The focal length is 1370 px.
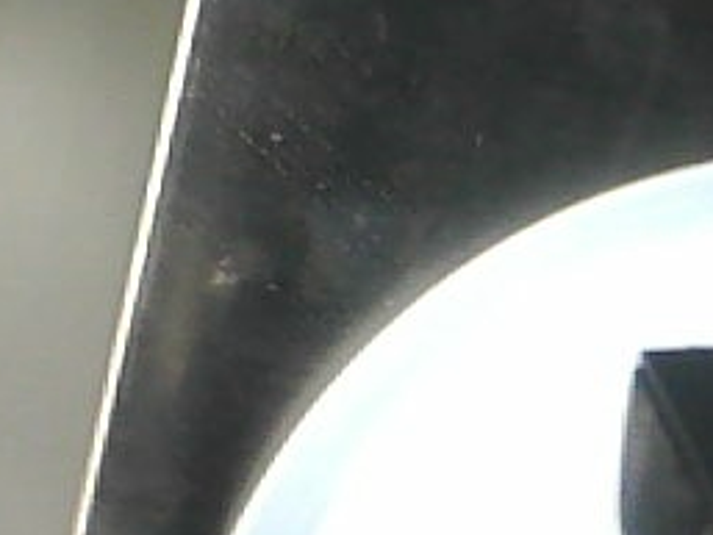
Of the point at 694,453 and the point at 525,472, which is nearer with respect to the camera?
the point at 694,453

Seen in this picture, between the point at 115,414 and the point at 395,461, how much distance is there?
4.3 cm

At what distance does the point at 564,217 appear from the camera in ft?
0.63

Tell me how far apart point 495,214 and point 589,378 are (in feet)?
0.09

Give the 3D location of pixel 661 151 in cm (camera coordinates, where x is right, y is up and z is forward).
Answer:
(4.6, 1.8, 21.3)

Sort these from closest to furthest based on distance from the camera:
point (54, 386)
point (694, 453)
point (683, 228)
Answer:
point (694, 453), point (683, 228), point (54, 386)

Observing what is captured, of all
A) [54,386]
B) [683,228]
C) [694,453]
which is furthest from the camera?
[54,386]

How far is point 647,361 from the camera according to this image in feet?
0.38

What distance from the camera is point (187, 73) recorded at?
0.21 meters

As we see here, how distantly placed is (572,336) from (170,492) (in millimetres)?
64

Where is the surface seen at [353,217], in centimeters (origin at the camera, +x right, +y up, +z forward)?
(-0.1, 0.8, 21.0)

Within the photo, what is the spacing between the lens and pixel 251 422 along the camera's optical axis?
210 mm

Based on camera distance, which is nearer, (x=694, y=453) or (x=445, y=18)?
(x=694, y=453)

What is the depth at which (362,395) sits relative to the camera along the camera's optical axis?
19.6 cm

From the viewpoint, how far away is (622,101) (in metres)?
0.21

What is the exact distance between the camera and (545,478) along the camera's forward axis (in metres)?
0.21

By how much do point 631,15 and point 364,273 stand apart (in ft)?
0.19

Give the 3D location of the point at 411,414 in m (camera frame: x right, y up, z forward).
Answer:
(0.008, -0.021, 0.204)

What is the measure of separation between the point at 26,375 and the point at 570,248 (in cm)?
85.1

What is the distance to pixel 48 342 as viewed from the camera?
1.00 m

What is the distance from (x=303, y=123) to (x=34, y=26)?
0.85 m

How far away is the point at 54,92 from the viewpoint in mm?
1009
